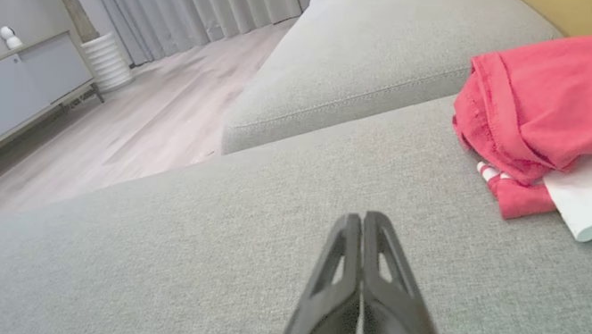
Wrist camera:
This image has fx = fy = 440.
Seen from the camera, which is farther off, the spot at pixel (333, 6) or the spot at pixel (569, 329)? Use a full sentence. Checking the spot at pixel (333, 6) against the spot at pixel (569, 329), the farther from the camera turns out to be the spot at pixel (333, 6).
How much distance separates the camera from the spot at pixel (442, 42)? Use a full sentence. In this image, the depth of the spot at pixel (442, 42) is roughly 63.9 centimetres.
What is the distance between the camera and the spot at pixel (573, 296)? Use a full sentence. The spot at pixel (573, 296) has a depth from the camera of 17.6 centimetres.
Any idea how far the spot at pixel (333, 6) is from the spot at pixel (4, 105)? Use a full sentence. A straight line from the spot at pixel (333, 6) to the spot at pixel (4, 105) would be 207.8 centimetres long.
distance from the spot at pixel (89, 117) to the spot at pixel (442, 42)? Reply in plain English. Straight-line distance, the spot at pixel (89, 117) to the spot at pixel (442, 42): 270.1 centimetres.
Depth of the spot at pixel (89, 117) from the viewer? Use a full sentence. From the viewpoint of this photo, the spot at pixel (89, 117) is 290.0 centimetres away.
